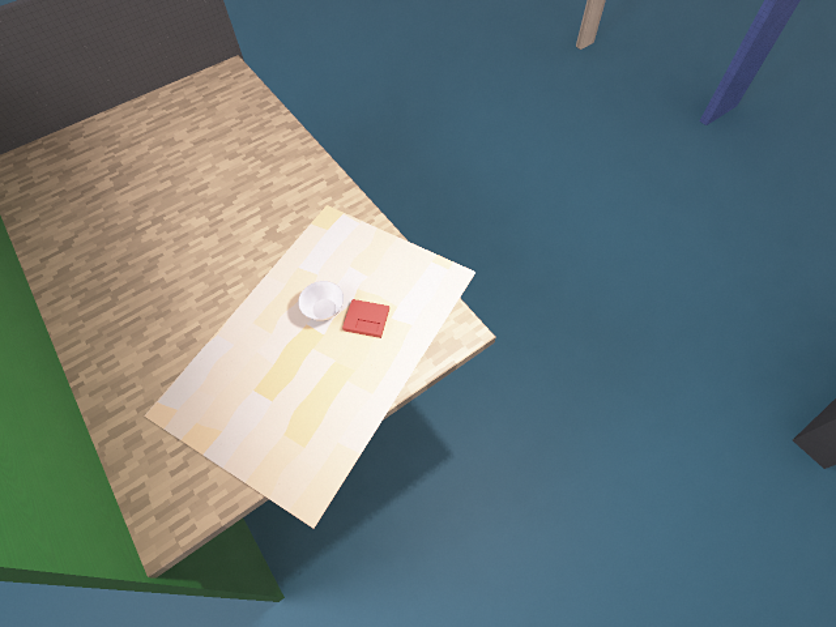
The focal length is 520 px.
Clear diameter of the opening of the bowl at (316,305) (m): 0.086
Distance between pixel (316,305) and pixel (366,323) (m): 0.113
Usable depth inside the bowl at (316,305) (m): 0.035
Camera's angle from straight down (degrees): 30
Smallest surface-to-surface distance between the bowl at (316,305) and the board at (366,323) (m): 0.017
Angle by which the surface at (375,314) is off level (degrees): 1
